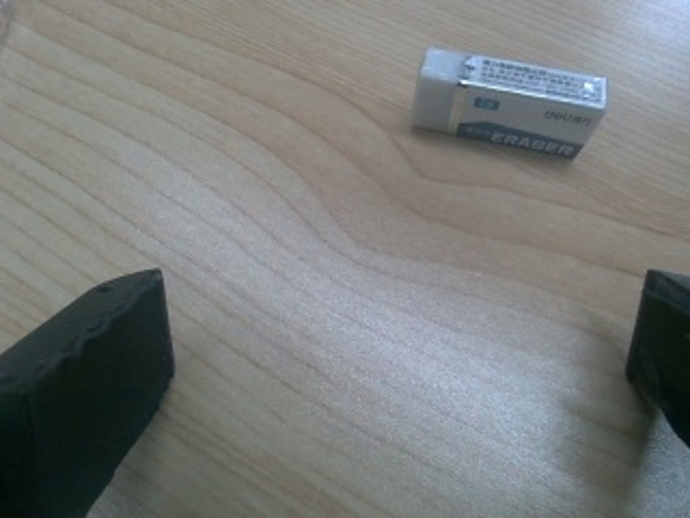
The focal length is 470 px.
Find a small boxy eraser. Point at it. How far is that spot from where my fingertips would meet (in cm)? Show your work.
Where the fingertips would meet: at (393, 294), depth ≈ 11.2 cm
Small boxy eraser: at (507, 102), depth ≈ 10.8 cm
Ahead = object depth − fingertip depth = 10.8 − 11.2 = -0.4 cm
Right of the fingertips ≈ 2.6 cm
Down from the fingertips ≈ -4.5 cm
Straight-line distance = √(ahead² + right² + down²) = √((-0.4)² + 2.6² + (-4.5)²) = 5.2 cm
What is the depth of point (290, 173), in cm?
11.8
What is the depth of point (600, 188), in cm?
11.6
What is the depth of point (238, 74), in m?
0.13
